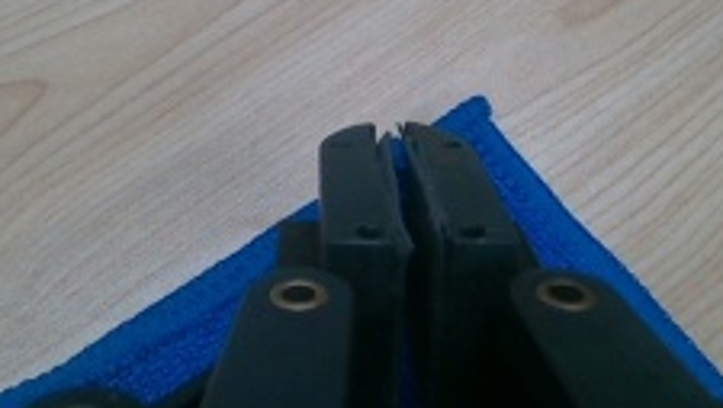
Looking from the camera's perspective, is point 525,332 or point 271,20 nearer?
point 525,332

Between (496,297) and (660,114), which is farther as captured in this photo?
(660,114)

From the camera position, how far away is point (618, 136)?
15.6cm

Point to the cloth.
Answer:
[168, 371]

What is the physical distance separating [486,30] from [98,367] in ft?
0.368

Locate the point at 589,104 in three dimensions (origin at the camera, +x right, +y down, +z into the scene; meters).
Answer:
(0.051, -0.023, 0.158)

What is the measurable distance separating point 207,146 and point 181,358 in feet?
0.174

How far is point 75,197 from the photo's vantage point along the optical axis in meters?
0.130

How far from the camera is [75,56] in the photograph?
5.57 inches

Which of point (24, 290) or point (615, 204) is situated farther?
point (615, 204)

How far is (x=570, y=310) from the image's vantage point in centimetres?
7.3

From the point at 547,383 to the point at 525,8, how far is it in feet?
0.398

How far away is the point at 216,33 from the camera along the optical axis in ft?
0.490

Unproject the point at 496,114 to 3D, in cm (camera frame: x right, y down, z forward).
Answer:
(2.9, -2.0, 15.3)

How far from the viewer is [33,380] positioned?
0.373ft

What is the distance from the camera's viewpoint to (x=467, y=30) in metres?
0.161

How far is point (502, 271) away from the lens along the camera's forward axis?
0.081 meters
